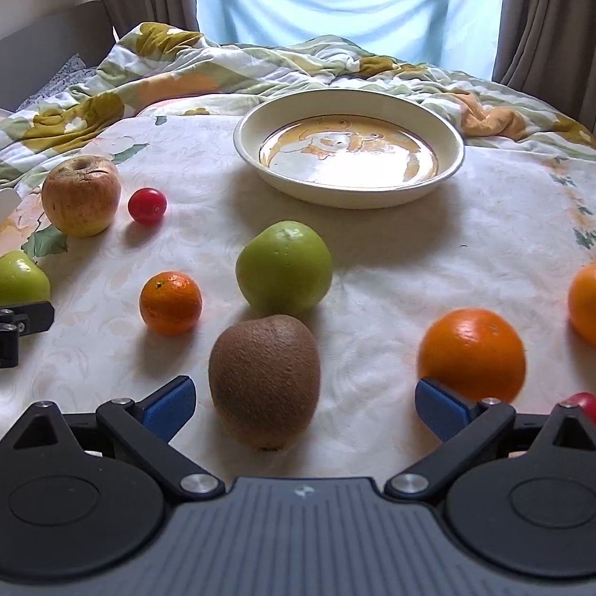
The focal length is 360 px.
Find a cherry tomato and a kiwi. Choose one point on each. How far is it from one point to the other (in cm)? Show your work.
Cherry tomato: at (147, 204), depth ≈ 24.3 cm
Kiwi: at (264, 363), depth ≈ 14.4 cm
Offset across the image ≈ 13.8 cm
Depth offset = 24.3 - 14.4 = 9.9 cm
Straight-line distance = √(offset across the image² + depth offset²) = √(13.8² + 9.9²) = 17.0 cm
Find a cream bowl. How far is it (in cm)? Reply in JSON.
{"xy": [283, 111], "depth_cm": 32.2}
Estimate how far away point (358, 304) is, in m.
0.204
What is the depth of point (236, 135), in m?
0.269
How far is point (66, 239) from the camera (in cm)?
25.4
